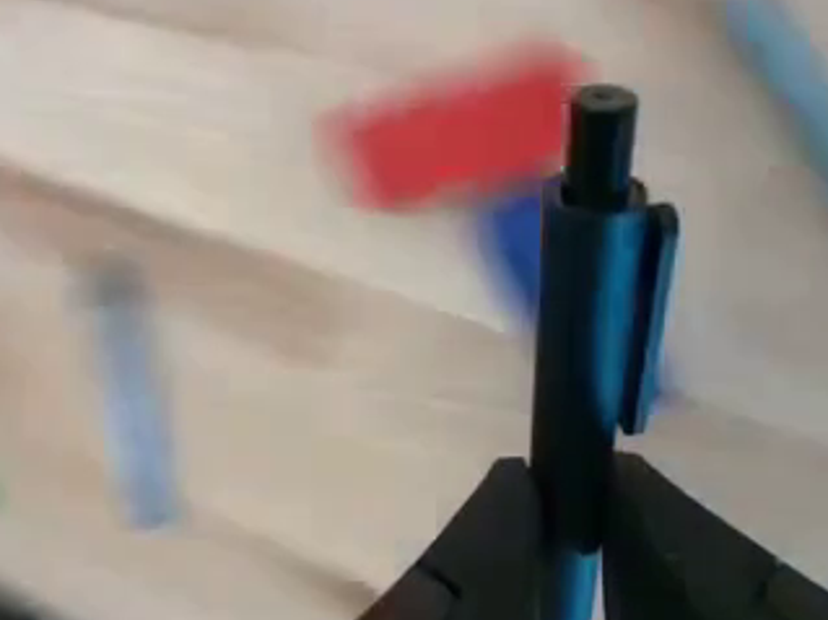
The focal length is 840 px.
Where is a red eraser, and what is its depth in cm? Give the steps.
Position in the image: (458, 136)
Edge pixels: (447, 77), (489, 194)
Size in the image = sqrt((489 - 447)^2 + (194 - 77)^2) = 124 px
Actual size ≈ 2.4 cm
Depth = focal length * actual size / size in the image = 840 * 2.4 / 124 = 16.3 cm
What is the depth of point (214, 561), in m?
0.274
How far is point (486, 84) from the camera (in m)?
0.163
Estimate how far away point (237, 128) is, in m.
0.190
